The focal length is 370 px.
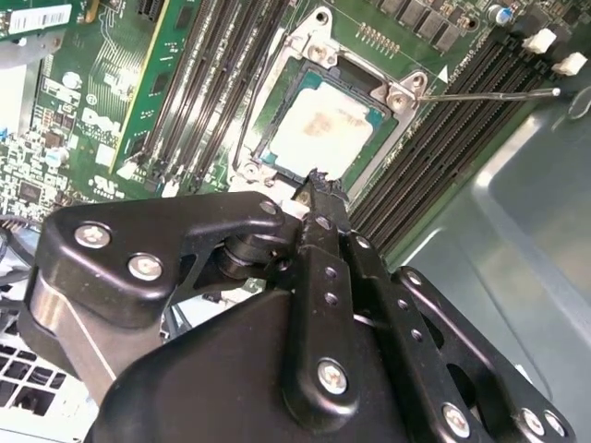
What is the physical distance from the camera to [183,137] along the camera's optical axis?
0.192 m

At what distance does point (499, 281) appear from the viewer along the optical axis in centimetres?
17.0

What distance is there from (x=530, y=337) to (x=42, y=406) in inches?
10.39

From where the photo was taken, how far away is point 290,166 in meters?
0.198

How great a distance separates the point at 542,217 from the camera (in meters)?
0.165

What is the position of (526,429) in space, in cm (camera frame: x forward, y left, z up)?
(7.7, -5.0, -4.5)

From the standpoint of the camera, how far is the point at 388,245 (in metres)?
0.235

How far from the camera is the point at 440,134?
192 mm

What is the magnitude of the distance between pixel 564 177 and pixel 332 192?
10.7cm

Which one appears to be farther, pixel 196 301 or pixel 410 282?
pixel 196 301

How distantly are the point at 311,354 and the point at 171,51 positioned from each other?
5.66 inches

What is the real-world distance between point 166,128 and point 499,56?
16.7 centimetres

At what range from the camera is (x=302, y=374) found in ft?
0.197

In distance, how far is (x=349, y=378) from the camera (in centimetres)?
6.4

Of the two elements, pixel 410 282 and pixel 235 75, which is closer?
pixel 410 282

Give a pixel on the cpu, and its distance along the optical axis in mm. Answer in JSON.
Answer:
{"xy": [319, 129], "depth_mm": 185}

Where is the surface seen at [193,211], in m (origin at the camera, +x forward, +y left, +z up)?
(0.094, 0.026, 0.002)

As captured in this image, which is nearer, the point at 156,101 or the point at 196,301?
the point at 156,101
